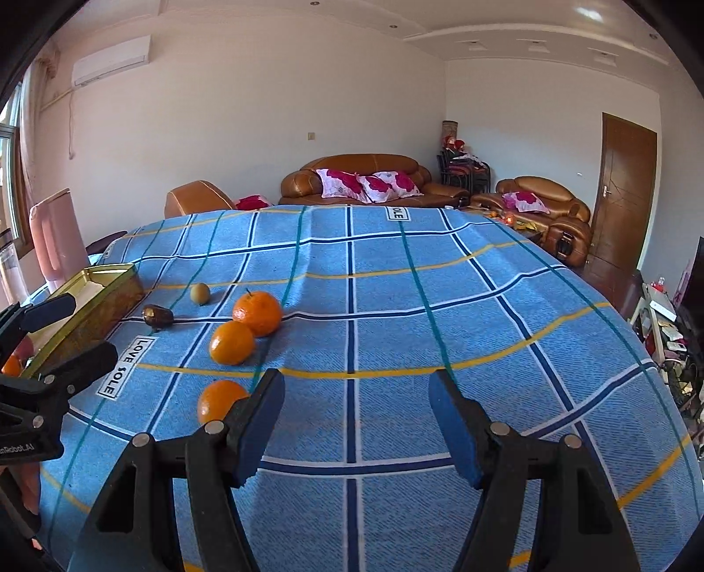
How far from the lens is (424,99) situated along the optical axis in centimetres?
314.5

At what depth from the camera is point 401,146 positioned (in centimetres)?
328.6

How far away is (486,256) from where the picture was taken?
0.307m

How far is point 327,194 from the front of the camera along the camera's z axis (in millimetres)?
2298

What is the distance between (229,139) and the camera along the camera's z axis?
2044 mm

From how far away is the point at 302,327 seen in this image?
10.01 inches

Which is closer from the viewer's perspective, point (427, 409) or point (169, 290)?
point (427, 409)

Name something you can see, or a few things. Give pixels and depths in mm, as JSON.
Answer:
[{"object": "blue checked tablecloth", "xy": [440, 308], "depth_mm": 267}]

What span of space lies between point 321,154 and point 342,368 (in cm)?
306.0

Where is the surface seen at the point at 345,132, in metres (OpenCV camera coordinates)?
(-0.120, -2.018, 2.744)

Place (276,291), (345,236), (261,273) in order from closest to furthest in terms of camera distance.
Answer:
(276,291) → (261,273) → (345,236)

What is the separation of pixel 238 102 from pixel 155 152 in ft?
3.001

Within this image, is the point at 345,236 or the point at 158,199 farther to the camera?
the point at 158,199

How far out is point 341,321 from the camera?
265 millimetres

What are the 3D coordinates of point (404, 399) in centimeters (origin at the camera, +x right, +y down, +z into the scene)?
(3.5, 7.0, 18.4)

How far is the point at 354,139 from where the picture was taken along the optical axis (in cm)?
285.6

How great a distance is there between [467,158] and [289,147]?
2435 millimetres

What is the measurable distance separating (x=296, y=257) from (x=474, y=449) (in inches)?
13.64
